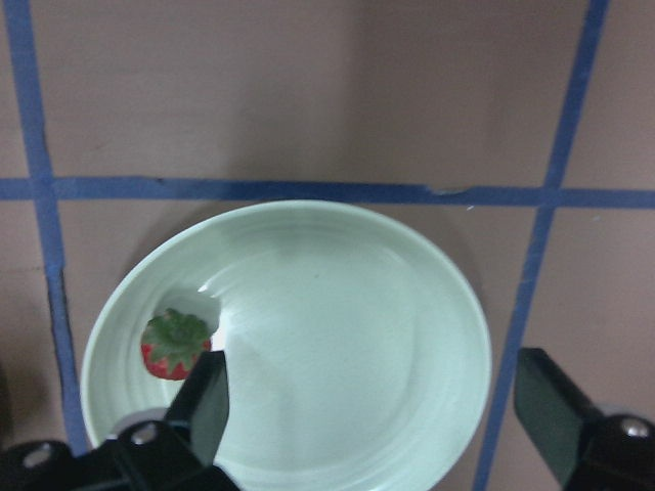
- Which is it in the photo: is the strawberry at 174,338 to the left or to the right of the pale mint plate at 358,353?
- left
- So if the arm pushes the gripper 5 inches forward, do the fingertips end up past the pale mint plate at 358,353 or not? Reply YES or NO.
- YES
